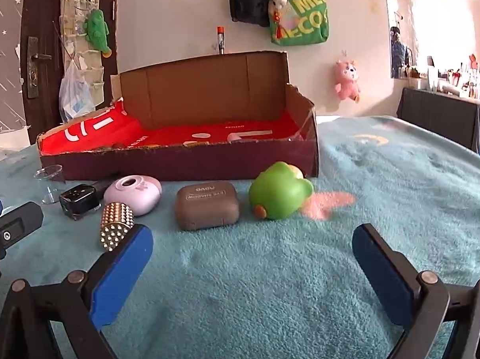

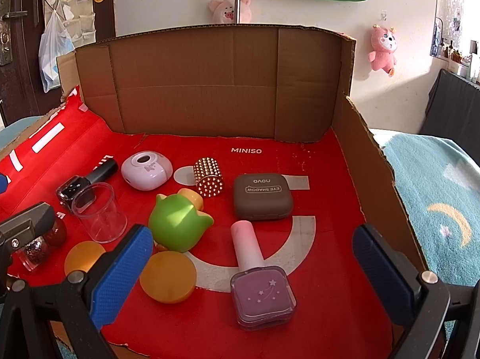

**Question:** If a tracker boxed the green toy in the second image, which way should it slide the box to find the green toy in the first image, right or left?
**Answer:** Right.

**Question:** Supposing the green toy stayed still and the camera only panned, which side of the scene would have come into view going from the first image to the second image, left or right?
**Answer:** Right.

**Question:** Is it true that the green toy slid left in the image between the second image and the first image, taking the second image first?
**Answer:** No.

